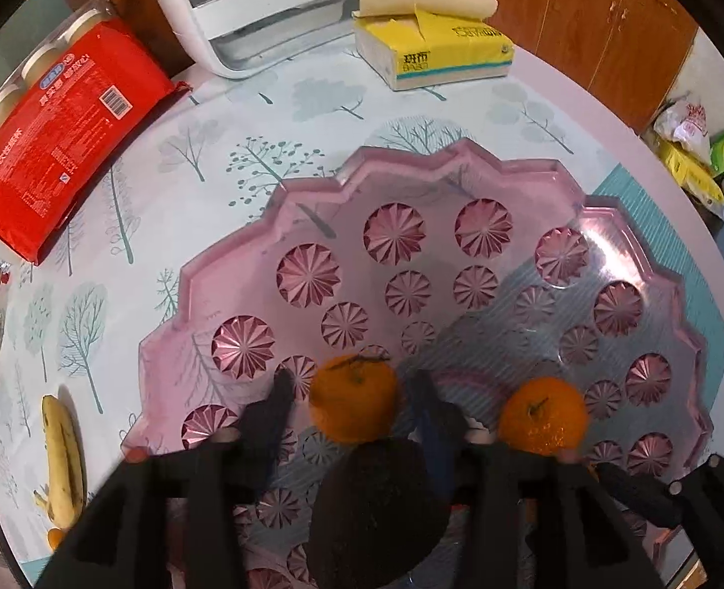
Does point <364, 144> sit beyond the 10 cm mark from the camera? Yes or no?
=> Yes.
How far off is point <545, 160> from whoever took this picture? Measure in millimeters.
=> Close to 114 mm.
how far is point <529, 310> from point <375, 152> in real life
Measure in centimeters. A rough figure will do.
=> Straight line: 11 cm.
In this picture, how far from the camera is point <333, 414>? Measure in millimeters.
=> Depth: 102 mm.
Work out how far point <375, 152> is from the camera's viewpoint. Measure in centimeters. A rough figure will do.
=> Point <375, 152> sits about 12 cm away.
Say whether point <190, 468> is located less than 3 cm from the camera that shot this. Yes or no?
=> No.
